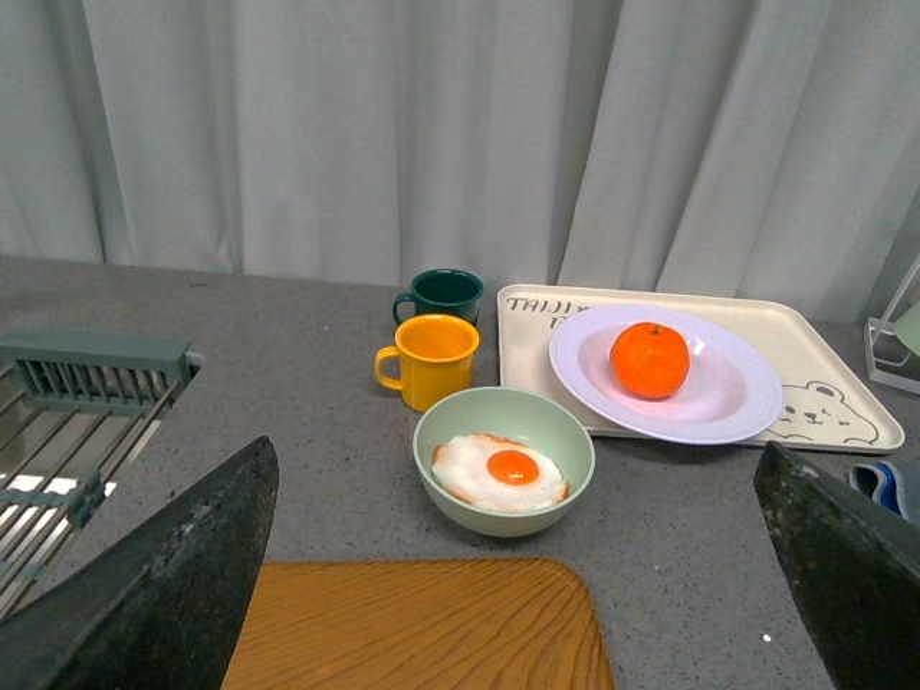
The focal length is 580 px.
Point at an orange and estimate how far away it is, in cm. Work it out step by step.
Pixel: (650, 355)
Edges: (610, 360), (689, 360)
Apparent size = 689 - 610 = 79 px
Real size ≈ 7.3 cm
Depth = focal length · real size / apparent size = 580 · 7.3 / 79 = 53.6 cm
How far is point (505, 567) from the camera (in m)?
0.39
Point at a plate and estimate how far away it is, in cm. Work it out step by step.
Pixel: (729, 396)
Edges: (552, 336), (779, 412)
Apparent size = √((779 - 552)² + (412 - 336)²) = 239 px
Real size ≈ 22.6 cm
Depth = focal length · real size / apparent size = 580 · 22.6 / 239 = 54.8 cm
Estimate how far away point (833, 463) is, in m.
0.51
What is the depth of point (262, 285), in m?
0.74
